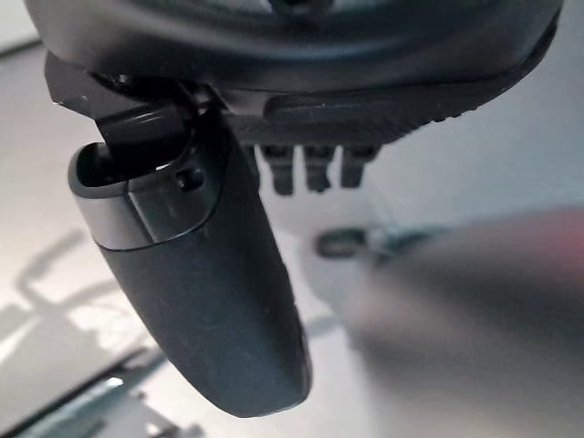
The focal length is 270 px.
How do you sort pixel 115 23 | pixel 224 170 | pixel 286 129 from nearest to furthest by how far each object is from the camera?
pixel 115 23 < pixel 224 170 < pixel 286 129

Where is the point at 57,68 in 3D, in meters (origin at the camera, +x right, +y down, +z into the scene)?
(-0.045, -0.031, 0.053)

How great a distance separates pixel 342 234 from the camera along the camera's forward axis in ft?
1.865

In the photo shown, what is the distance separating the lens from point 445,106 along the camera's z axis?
61mm

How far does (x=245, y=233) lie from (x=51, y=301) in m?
0.772

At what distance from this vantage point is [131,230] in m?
0.056

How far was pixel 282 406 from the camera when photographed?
0.088 metres

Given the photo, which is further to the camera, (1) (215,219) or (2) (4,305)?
(2) (4,305)

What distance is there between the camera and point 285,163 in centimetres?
16.2

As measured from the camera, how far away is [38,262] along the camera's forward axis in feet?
2.022

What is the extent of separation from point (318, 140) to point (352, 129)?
0.013m

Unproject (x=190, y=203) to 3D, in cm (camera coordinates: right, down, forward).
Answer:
(-2.1, -0.5, 5.7)

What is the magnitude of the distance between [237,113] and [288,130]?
2.5cm

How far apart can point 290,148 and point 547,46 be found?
4.39 inches

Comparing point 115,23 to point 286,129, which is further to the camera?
point 286,129

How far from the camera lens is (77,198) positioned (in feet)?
0.177

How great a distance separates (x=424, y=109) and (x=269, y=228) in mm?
47

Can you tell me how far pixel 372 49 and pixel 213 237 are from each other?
0.047 meters

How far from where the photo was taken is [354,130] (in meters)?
0.088

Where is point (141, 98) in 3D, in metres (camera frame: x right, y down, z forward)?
(-0.028, -0.025, 0.053)

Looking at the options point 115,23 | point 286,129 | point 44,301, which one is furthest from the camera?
point 44,301

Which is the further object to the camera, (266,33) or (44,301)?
(44,301)

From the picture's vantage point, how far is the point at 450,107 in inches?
2.41
